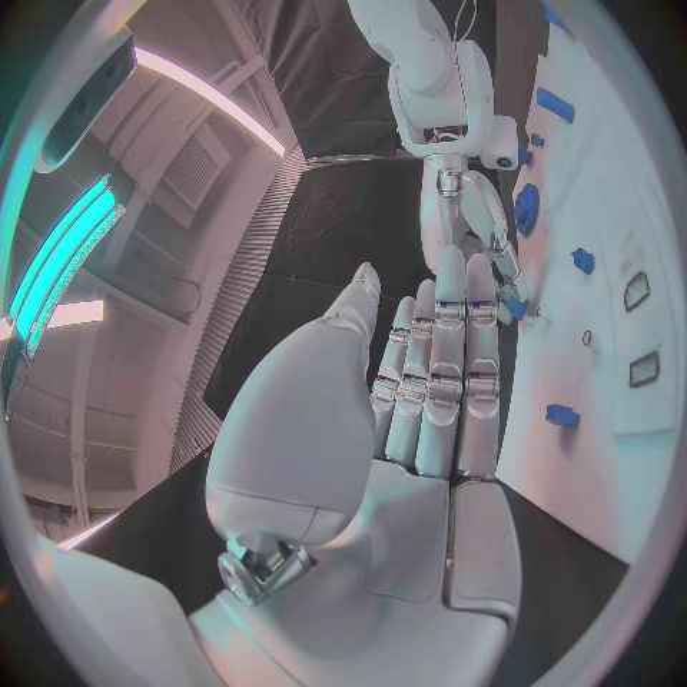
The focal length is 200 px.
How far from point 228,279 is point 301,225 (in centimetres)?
69.4

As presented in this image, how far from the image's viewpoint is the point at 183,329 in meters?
1.373

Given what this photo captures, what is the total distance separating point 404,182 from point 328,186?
19.13 inches

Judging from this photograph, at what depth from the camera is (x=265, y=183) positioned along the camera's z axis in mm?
1458

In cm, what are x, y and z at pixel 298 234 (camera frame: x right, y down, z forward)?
(-28.9, -55.0, 108.5)

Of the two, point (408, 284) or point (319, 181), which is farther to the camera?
point (319, 181)

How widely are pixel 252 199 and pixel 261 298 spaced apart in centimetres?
100.8

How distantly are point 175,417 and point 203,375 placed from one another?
0.526 m

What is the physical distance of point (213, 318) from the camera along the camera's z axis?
49.98 inches

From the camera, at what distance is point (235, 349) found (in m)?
1.051

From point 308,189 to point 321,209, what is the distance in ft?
0.813

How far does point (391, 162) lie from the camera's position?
38.67 inches

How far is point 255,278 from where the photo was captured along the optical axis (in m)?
1.173

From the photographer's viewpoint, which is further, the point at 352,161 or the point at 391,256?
the point at 352,161

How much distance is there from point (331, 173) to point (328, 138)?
22.4 cm

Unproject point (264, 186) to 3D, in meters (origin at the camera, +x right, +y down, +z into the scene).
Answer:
(-0.750, -1.175, 1.455)

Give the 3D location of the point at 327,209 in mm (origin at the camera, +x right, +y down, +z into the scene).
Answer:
(-112, -655, 1043)

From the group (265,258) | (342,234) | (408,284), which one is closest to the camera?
(408,284)

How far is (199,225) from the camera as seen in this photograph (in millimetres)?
1474

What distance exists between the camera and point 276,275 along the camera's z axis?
1072 mm

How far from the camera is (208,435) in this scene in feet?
3.394

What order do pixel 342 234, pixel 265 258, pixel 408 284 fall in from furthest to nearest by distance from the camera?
1. pixel 265 258
2. pixel 342 234
3. pixel 408 284

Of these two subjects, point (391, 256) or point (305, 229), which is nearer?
point (391, 256)
